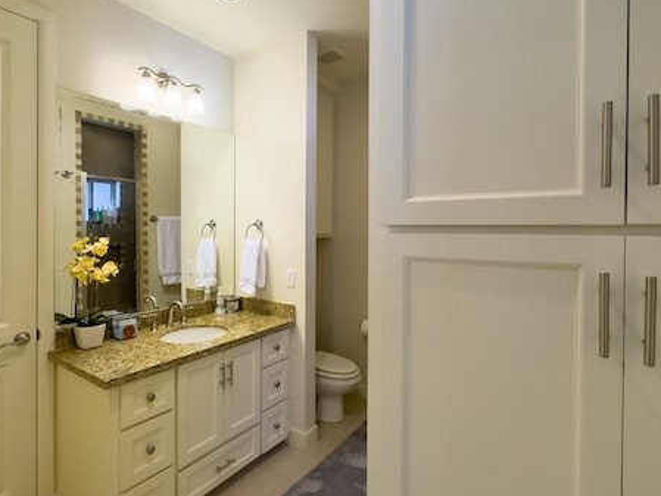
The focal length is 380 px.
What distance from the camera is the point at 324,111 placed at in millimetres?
3202

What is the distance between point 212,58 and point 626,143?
2.47 meters

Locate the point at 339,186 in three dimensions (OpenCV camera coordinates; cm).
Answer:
(5, -55, 338)

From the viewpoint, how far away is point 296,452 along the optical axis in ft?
8.00

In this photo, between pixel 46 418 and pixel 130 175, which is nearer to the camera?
pixel 46 418

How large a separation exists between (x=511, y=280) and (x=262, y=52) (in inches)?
92.7

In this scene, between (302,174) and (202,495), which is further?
(302,174)

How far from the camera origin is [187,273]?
2.43 m

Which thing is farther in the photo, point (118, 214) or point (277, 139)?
point (277, 139)

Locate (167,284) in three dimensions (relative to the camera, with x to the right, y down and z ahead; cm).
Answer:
(-104, 23, 229)

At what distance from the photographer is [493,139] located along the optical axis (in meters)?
0.76

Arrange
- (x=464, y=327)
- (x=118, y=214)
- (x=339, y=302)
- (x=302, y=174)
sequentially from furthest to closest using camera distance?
1. (x=339, y=302)
2. (x=302, y=174)
3. (x=118, y=214)
4. (x=464, y=327)

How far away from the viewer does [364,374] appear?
10.8 feet

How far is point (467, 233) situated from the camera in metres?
0.80

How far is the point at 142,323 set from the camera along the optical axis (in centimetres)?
209

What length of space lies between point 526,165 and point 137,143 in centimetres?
205

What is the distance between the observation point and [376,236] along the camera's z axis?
0.89 metres

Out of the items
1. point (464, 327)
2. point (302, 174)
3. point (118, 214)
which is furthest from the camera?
point (302, 174)

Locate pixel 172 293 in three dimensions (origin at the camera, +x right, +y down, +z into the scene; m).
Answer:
(-1.02, 0.29, 2.32)

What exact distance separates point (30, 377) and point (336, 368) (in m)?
1.87

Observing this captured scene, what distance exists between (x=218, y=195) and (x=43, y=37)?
132cm

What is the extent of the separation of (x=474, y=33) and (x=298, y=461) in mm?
2362

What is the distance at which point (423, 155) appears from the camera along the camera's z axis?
828 millimetres
